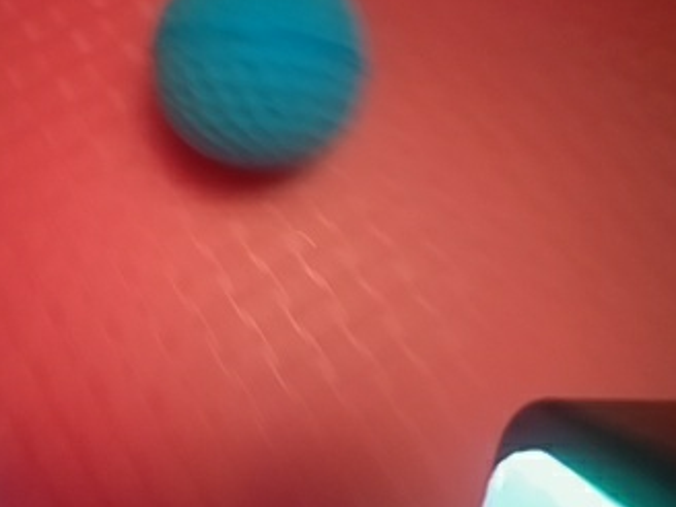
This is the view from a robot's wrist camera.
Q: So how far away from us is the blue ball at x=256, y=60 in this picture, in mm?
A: Around 129 millimetres.
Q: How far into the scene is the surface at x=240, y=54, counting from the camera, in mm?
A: Depth: 129 millimetres.
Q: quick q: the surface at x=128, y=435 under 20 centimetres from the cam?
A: Yes
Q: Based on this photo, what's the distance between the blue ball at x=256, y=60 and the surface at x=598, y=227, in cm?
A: It's about 8.6 centimetres.
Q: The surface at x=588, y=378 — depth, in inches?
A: Approximately 6.1 inches.
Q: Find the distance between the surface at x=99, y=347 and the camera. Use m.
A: 0.134 metres from the camera.
